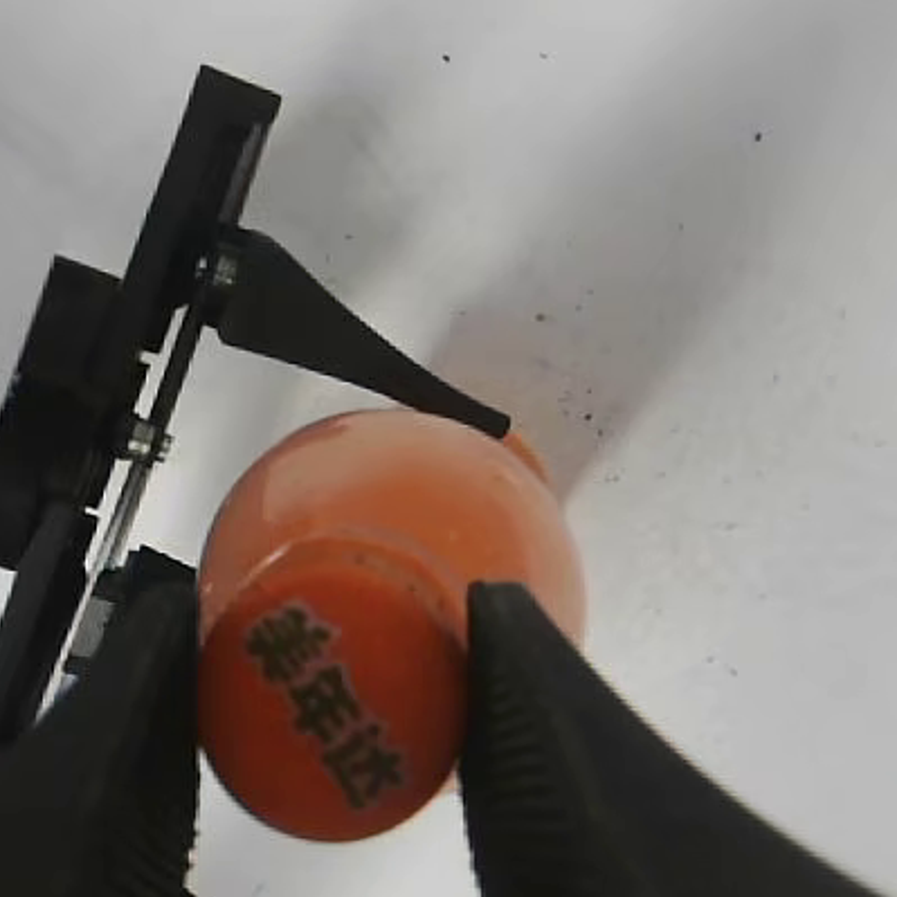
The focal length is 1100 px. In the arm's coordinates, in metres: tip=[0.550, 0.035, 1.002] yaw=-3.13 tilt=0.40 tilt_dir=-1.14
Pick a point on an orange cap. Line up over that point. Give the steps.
Orange cap: pixel (338, 707)
Where the gripper would land: (336, 674)
Error right in the picture ≈ 0.001 m
Error up in the picture ≈ -0.002 m
Picture right, in the arm's axes = (cos(yaw), sin(yaw)) = (cos(-3.13), sin(-3.13)) = (-1.000, -0.012)
Picture up, in the arm's axes = (-sin(yaw), cos(yaw)) = (0.012, -1.000)
Move = error right * picture right + error up * picture up = 0.001 * (-1.000, -0.012) + (-0.002) * (0.012, -1.000) = (-0.001, 0.002) m
New position = tip + move = (0.550, 0.035) + (-0.001, 0.002) = (0.549, 0.037) m
Distance to move = sqrt((-0.001)^2 + 0.002^2) = 0.002 m
Already lined up (within 0.02 m)? 0.002 < 0.02, so yes
